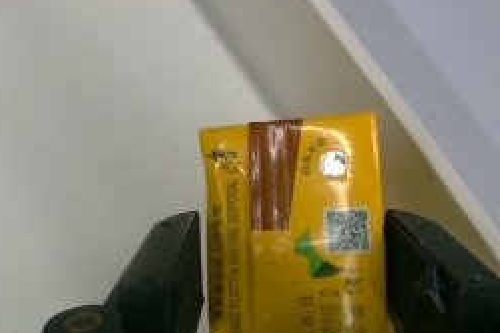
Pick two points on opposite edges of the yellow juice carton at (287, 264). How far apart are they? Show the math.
Actual span ≈ 3.9 cm
Endpoints: (207, 269), (385, 259)
Span in the image = √((385 − 207)² + (269 − 259)²) = 178 px
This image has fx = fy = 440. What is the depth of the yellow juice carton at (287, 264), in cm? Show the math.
Depth = focal length × actual span / span in the image = 440 × 3.9 / 178 = 9.6 cm
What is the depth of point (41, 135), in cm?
21.5
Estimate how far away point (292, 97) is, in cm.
20.6
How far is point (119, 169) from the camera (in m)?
0.210
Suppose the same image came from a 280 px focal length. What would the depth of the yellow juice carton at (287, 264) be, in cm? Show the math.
Depth = focal length × actual span / span in the image = 280 × 3.9 / 178 = 6.1 cm
